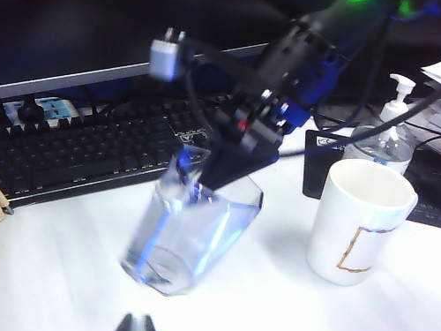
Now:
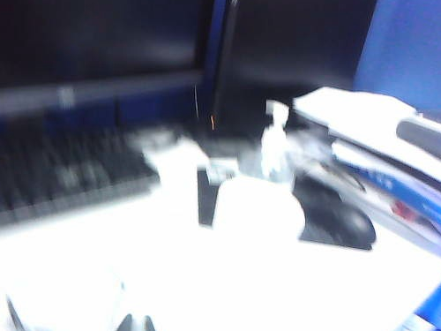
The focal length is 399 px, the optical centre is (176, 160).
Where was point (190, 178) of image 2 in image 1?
[298, 144]
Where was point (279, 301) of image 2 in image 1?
[380, 275]
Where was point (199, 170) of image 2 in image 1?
[308, 136]
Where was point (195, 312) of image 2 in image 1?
[296, 275]
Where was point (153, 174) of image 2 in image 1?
hidden
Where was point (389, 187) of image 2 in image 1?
out of view
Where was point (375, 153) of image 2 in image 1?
out of view
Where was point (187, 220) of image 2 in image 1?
[293, 187]
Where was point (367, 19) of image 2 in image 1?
out of view
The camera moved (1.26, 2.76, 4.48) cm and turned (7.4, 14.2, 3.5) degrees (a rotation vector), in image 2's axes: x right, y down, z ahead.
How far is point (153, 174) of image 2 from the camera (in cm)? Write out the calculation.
Same point in image 1: hidden, so can't triangulate
Depth by eye ≈ 59.0 cm
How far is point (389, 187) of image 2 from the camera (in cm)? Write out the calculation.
Same point in image 1: out of view, so can't triangulate
Depth by eye ≈ 63.6 cm
